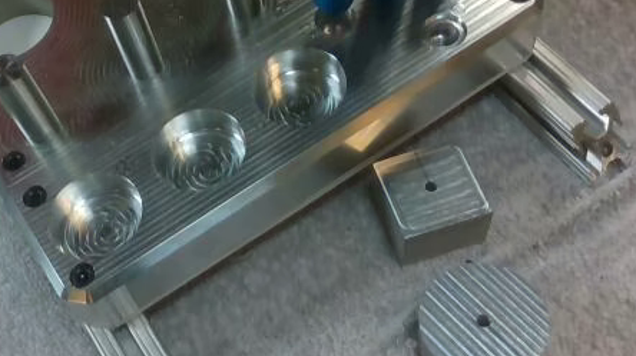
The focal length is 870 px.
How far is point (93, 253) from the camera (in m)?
0.358
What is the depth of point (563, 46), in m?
0.433
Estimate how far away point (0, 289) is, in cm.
42.1
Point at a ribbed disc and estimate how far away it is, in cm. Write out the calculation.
Position in the image: (483, 319)
Endpoints: (420, 331), (549, 325)
Size in pixels = √((549 − 420)² + (331 − 325)²) = 129 px
True size ≈ 4.9 cm
Depth = focal length × true size ÷ size in pixels = 870 × 4.9 ÷ 129 = 33.0 cm
